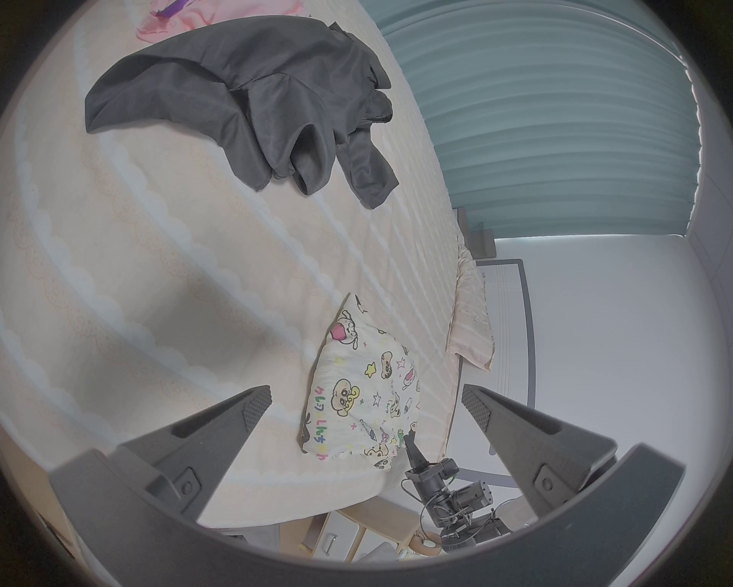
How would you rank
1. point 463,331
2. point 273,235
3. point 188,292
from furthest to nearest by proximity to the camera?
1. point 463,331
2. point 273,235
3. point 188,292

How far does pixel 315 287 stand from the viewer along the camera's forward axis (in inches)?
9.07

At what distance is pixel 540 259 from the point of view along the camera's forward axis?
1209 millimetres

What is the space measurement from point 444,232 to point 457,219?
0.835 metres

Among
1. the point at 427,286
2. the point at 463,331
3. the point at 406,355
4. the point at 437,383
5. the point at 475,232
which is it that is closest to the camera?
the point at 406,355

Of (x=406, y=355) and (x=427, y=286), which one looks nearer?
(x=406, y=355)

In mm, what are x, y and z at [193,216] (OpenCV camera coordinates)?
(-138, -62, 121)

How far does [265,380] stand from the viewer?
0.557ft

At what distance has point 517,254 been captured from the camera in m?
1.339

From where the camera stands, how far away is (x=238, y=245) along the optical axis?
0.509 feet

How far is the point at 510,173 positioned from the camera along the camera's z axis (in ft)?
3.517

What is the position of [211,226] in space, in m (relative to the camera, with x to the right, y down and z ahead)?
(-0.128, -0.056, 0.134)

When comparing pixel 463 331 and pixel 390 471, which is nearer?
pixel 390 471

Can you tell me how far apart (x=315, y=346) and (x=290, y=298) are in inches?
2.55

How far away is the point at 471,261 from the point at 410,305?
2.794 ft

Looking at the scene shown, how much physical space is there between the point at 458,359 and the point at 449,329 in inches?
12.70

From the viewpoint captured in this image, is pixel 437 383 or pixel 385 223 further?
pixel 437 383

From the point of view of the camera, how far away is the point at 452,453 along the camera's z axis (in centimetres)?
78.9

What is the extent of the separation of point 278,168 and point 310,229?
0.261 ft

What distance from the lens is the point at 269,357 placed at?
0.177 m

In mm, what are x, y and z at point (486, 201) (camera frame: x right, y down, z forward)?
(970, -737, 1348)

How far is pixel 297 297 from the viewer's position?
0.684 ft

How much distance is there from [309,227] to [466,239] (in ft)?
5.282
